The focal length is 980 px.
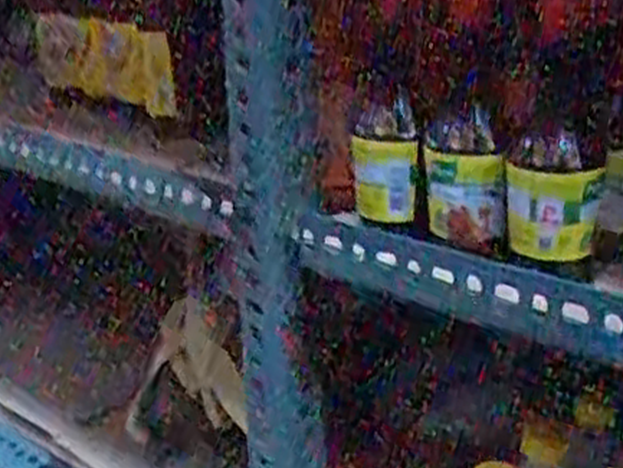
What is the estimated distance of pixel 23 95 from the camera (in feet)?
2.419

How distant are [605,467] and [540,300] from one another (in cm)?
11.1

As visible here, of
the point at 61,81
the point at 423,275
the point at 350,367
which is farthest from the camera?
the point at 61,81

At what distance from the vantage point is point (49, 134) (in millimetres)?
732

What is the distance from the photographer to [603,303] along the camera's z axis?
44.4cm

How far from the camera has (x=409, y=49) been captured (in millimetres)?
467

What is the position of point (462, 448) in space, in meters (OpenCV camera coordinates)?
(0.090, 0.127, 0.578)

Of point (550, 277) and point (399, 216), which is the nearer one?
point (550, 277)

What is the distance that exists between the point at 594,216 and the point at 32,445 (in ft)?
2.255

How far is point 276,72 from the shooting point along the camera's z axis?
547mm

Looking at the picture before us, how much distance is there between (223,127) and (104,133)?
12.9cm

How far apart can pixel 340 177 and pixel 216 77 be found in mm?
99

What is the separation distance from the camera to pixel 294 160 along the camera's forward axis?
0.565 meters

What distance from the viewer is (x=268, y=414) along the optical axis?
2.203ft

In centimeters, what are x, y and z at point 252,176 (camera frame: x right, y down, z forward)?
(-3.5, -3.4, 58.3)

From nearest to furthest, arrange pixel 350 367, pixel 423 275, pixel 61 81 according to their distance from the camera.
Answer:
pixel 423 275, pixel 350 367, pixel 61 81

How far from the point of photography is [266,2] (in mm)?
524

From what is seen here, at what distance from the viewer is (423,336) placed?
0.548 meters

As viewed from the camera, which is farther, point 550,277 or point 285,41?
point 285,41

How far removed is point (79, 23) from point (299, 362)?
270 millimetres

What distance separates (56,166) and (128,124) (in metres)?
0.110

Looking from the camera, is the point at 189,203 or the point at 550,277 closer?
the point at 550,277

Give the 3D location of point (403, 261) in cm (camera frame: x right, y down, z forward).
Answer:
(4.9, 1.5, 52.3)
